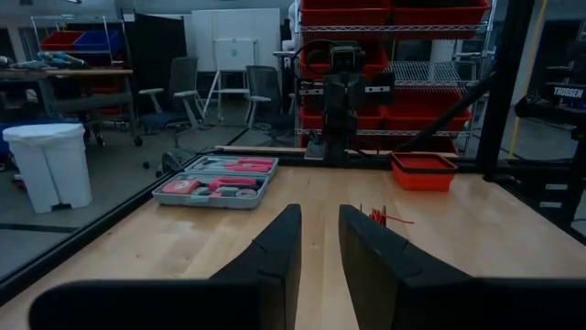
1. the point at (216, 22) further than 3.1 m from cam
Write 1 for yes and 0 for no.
1
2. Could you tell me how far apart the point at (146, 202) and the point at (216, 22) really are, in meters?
About 5.005 m apart.
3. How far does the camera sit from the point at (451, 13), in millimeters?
The depth is 1775 mm.
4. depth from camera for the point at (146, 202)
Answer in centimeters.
Estimated at 56.8 cm.
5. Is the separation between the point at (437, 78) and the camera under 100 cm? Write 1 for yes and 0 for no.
0
